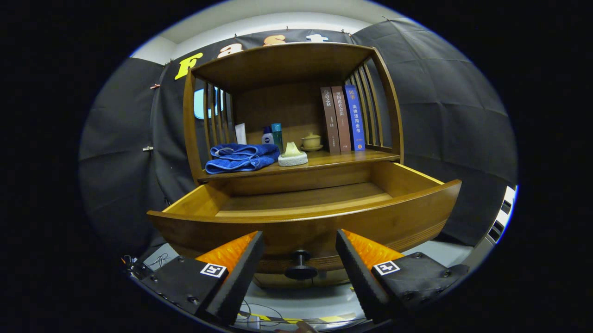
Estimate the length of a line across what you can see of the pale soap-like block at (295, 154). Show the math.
Real size: about 6.1 cm
Edge pixels: (281, 154), (306, 154)
Size in pixels = 306 - 281 = 25 px
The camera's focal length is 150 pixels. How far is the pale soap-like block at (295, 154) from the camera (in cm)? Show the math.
Depth = focal length * real size / size in pixels = 150 * 6.1 / 25 = 36.6 cm
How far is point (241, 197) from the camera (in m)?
0.476
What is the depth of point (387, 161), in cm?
35.5
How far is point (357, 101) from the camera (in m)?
0.436
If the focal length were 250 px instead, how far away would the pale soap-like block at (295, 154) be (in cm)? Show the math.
Depth = focal length * real size / size in pixels = 250 * 6.1 / 25 = 61.0 cm
